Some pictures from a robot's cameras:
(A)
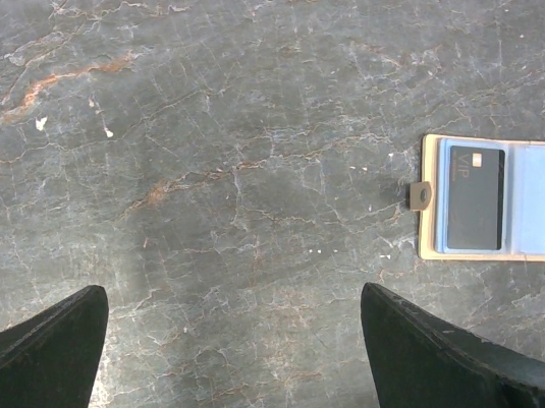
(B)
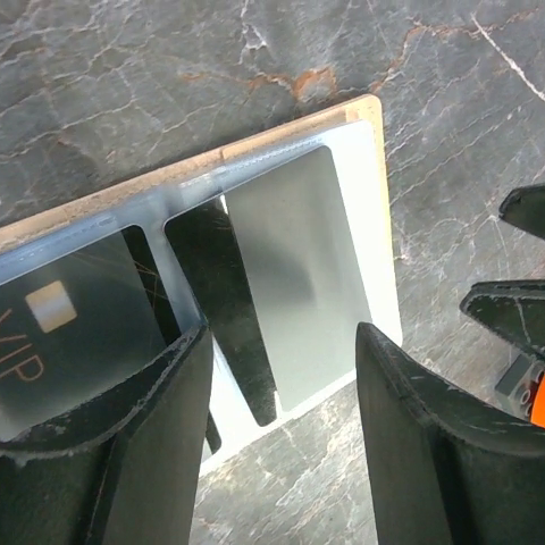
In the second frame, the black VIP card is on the left.
